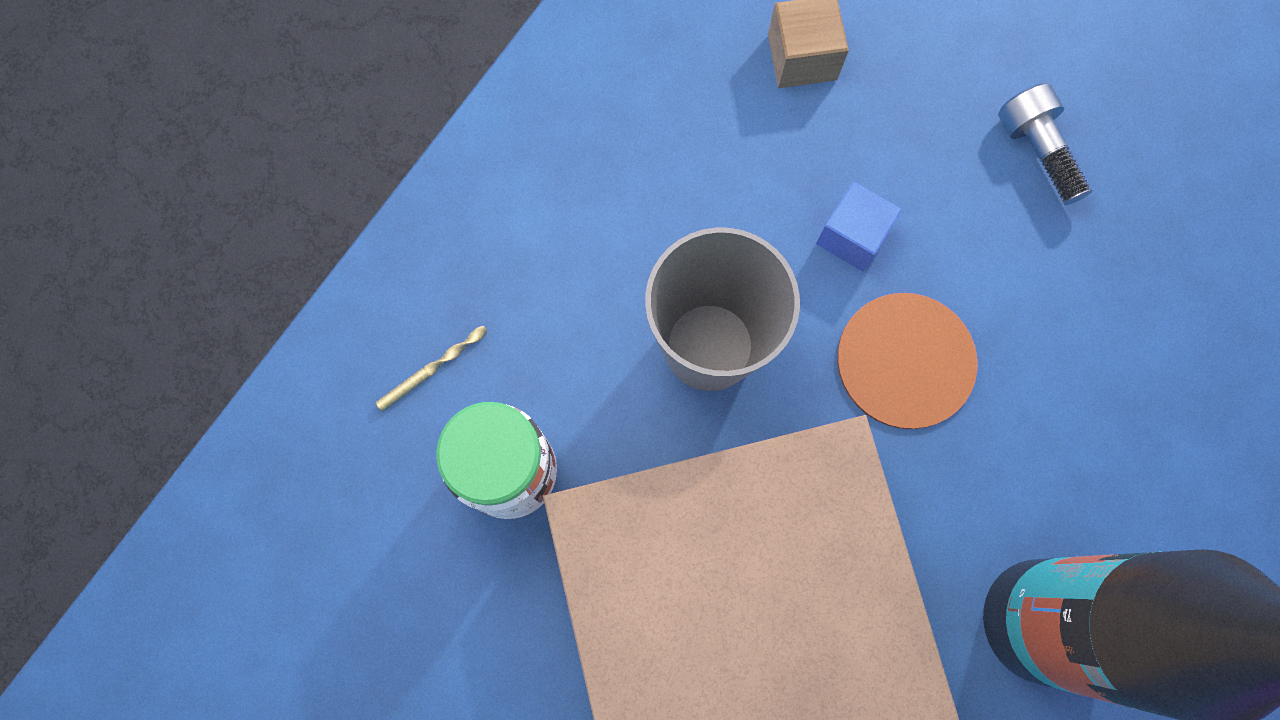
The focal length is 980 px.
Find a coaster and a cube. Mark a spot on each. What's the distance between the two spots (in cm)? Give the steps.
Coaster: pixel (907, 361), depth ≈ 64.6 cm
Cube: pixel (807, 42), depth ≈ 65.5 cm
Offset across the image ≈ 22.2 cm
Depth offset = 65.5 - 64.6 = 0.9 cm
Straight-line distance = sqrt(offset across the image^2 + depth offset^2) = sqrt(22.2^2 + 0.9^2) = 22.2 cm
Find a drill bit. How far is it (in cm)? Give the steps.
Position in the image: (428, 370)
Edges: (377, 407), (485, 328)
Size in the image = sqrt((485 - 377)^2 + (407 - 328)^2) = 134 px
Actual size ≈ 8.6 cm
Depth = focal length * actual size / size in the image = 980 * 8.6 / 134 = 62.9 cm
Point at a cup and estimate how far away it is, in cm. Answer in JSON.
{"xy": [721, 306], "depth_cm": 65.3}
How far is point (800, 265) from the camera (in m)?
0.665
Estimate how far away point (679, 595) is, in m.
0.556
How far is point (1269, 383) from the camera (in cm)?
64.6
